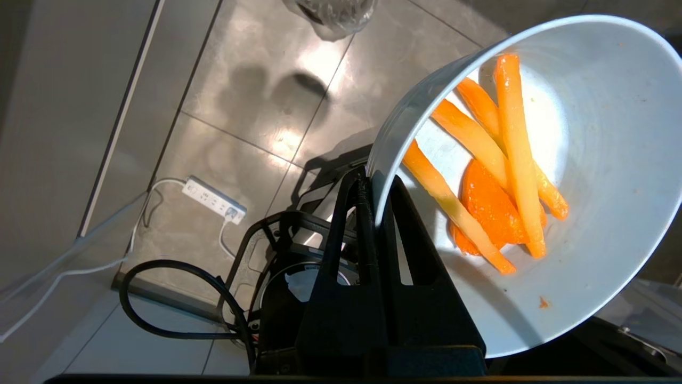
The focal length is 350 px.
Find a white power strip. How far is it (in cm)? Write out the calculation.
Location: (197, 190)
Edge pixels: (186, 182), (242, 218)
Span in the image = sqrt((242 - 186)^2 + (218 - 182)^2) = 67 px
Physical span ≈ 20.8 cm
Depth = focal length * physical span / span in the image = 350 * 20.8 / 67 = 108.7 cm
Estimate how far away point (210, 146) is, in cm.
109.7
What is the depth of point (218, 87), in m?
1.04
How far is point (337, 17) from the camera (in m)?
0.78
